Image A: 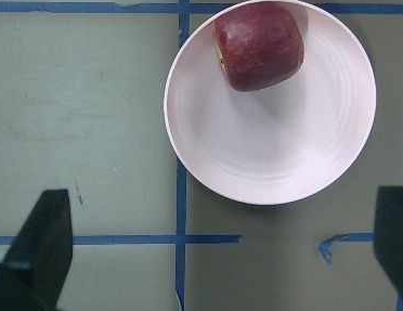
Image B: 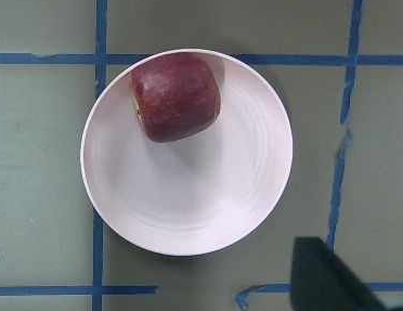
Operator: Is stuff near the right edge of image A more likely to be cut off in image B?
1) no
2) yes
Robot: 1
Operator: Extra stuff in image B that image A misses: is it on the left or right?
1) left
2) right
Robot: 2
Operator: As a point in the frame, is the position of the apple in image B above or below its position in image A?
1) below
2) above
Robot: 1
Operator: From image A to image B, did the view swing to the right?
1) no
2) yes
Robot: 2
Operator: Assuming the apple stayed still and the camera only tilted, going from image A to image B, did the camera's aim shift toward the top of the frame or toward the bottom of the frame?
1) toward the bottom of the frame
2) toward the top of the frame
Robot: 2
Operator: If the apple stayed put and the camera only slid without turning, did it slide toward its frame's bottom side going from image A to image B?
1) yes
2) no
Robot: 2
